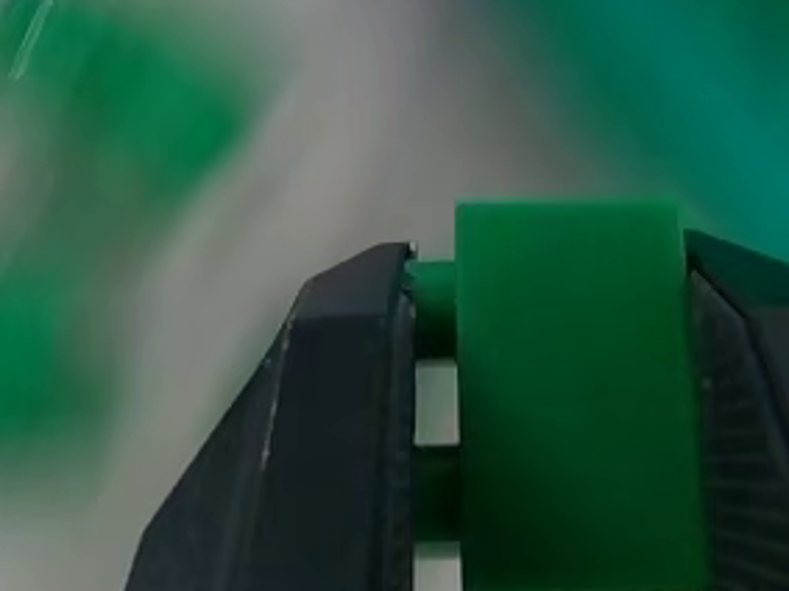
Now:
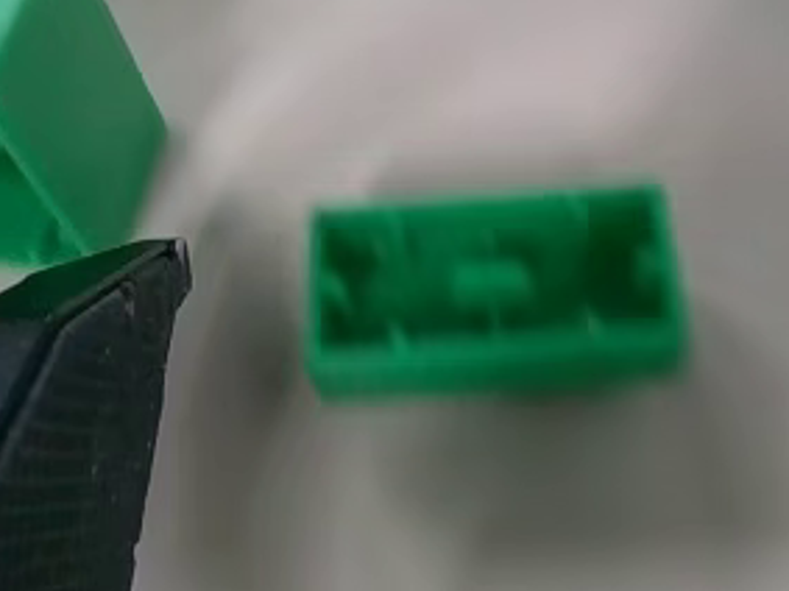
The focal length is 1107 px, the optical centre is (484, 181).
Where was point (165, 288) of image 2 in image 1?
on the gripper
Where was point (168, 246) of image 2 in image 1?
on the gripper
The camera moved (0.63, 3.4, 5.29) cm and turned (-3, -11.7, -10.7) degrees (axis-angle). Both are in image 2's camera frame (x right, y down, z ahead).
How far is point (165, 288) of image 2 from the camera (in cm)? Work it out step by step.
Match in image 1: it moves with the camera, so can't triangulate
Depth by eye ~ 9.7 cm
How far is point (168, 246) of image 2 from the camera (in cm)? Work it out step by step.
Match in image 1: it moves with the camera, so can't triangulate
Depth by eye ~ 9.9 cm
